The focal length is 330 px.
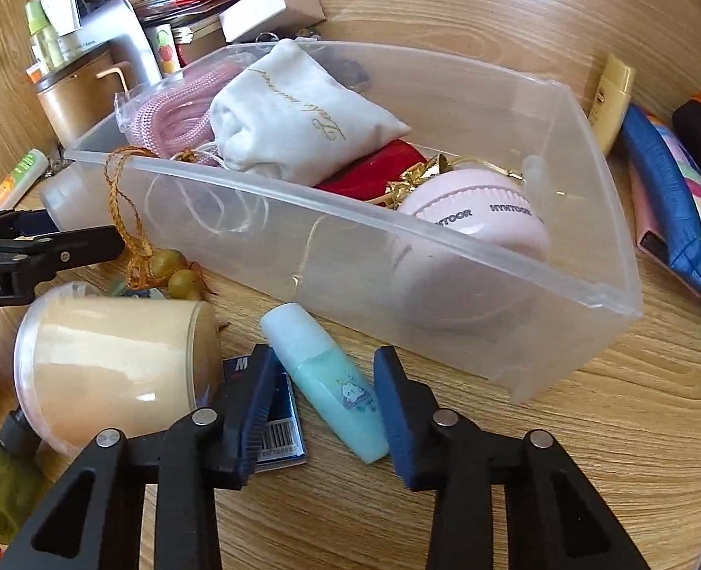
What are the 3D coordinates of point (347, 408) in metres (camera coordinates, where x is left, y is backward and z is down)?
(0.000, -0.103, 0.041)

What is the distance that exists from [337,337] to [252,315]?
1.63 inches

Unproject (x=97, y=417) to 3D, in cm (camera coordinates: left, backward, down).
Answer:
(7.3, -6.8, 4.0)

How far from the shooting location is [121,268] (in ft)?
0.540

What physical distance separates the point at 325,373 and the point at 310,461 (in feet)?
0.122

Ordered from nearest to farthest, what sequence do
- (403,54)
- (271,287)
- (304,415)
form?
(304,415) < (271,287) < (403,54)

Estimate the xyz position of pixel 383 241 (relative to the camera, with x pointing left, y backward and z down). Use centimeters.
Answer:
(-0.8, -8.1, -1.1)

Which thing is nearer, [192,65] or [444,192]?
[444,192]

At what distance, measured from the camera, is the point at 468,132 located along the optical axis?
192 mm

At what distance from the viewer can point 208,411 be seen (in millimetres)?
74

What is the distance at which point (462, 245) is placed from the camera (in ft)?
0.233

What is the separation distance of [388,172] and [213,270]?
4.15 inches

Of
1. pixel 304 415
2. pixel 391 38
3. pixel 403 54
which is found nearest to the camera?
pixel 304 415

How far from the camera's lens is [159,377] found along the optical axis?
3.11 inches

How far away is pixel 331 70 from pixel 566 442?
25.4cm

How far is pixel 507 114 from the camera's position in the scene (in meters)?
0.170

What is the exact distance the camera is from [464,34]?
8.75 inches

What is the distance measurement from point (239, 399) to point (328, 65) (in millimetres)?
211

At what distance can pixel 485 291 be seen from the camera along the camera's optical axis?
0.078 meters

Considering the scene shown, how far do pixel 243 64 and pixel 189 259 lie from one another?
147 millimetres

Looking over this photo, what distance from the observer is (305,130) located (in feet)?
0.496

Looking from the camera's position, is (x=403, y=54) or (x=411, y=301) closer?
(x=411, y=301)

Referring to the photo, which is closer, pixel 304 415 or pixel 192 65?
pixel 304 415
